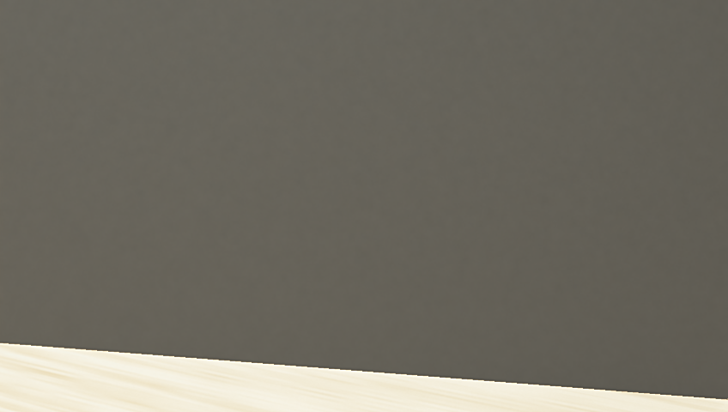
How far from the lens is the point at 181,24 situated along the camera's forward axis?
0.34 m

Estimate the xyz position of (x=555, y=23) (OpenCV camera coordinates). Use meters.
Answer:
(0.072, -0.068, 0.309)

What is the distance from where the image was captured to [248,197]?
367 mm

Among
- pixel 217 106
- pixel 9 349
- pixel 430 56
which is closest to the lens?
pixel 430 56

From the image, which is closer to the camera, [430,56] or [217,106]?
[430,56]

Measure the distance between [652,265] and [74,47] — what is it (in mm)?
261

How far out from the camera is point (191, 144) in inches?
14.23

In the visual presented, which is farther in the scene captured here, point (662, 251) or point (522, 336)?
point (522, 336)

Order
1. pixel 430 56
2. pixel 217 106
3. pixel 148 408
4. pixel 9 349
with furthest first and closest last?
1. pixel 9 349
2. pixel 148 408
3. pixel 217 106
4. pixel 430 56

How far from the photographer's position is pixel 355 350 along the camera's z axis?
389mm

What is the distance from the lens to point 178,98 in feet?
1.16

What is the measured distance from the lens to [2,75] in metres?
0.37

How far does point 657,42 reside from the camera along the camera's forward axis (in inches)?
12.00

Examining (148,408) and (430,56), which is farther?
(148,408)

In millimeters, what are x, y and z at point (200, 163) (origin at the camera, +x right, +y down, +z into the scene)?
(-72, -19, 364)

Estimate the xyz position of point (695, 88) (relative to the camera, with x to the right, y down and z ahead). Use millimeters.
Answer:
(124, -44, 309)

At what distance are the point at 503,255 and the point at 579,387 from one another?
0.07 meters

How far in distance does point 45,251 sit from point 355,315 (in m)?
0.16

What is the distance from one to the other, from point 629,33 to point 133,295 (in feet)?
0.84

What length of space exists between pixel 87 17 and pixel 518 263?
210 millimetres

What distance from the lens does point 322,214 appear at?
0.36 m

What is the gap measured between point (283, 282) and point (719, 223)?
18.9cm

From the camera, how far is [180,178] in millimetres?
369
